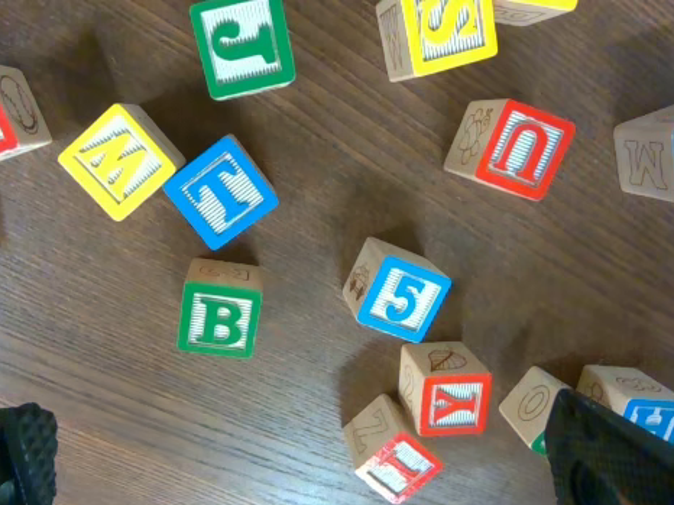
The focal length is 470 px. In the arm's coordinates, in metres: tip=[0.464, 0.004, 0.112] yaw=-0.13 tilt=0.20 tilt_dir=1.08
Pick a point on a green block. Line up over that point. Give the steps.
Green block: at (239, 26)
Where the gripper would land: (266, 274)
Error right in the image ≈ -0.010 m
Error up in the image ≈ 0.090 m
Image right, in the arm's axes = (cos(yaw), sin(yaw)) = (cos(-0.13), sin(-0.13)) = (0.992, -0.130)
Image up, in the arm's axes = (-sin(yaw), cos(yaw)) = (0.130, 0.992)
Move = error right · image right + error up · image up = -0.010 · (0.992, -0.130) + 0.090 · (0.130, 0.992) = (0.002, 0.091) m
New position = tip + move = (0.464, 0.004) + (0.002, 0.091) = (0.466, 0.095) m
Distance to move = √(0.002² + 0.091²) = 0.091 m
Lined up before moving (within 0.02 m)? 0.091 ≥ 0.02, so no
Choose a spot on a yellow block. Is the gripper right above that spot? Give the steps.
Yellow block: at (114, 159)
Where the gripper would land: (266, 274)
Error right in the image ≈ -0.054 m
Error up in the image ≈ 0.047 m
Image right, in the arm's axes = (cos(yaw), sin(yaw)) = (cos(-0.13), sin(-0.13)) = (0.992, -0.130)
Image up, in the arm's axes = (-sin(yaw), cos(yaw)) = (0.130, 0.992)
Move = error right · image right + error up · image up = -0.054 · (0.992, -0.130) + 0.047 · (0.130, 0.992) = (-0.047, 0.054) m
New position = tip + move = (0.464, 0.004) + (-0.047, 0.054) = (0.417, 0.058) m
Distance to move = √((-0.047)² + 0.054²) = 0.072 m
Lined up (within 0.02 m)? 0.072 ≥ 0.02, so no
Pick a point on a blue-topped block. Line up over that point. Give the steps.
Blue-topped block: at (220, 193)
Where the gripper would land: (266, 274)
Error right in the image ≈ -0.017 m
Error up in the image ≈ 0.036 m
Image right, in the arm's axes = (cos(yaw), sin(yaw)) = (cos(-0.13), sin(-0.13)) = (0.992, -0.130)
Image up, in the arm's axes = (-sin(yaw), cos(yaw)) = (0.130, 0.992)
Move = error right · image right + error up · image up = -0.017 · (0.992, -0.130) + 0.036 · (0.130, 0.992) = (-0.012, 0.038) m
New position = tip + move = (0.464, 0.004) + (-0.012, 0.038) = (0.452, 0.042) m
Distance to move = √((-0.012)² + 0.038²) = 0.040 m
Lined up before moving (within 0.02 m)? 0.040 ≥ 0.02, so no
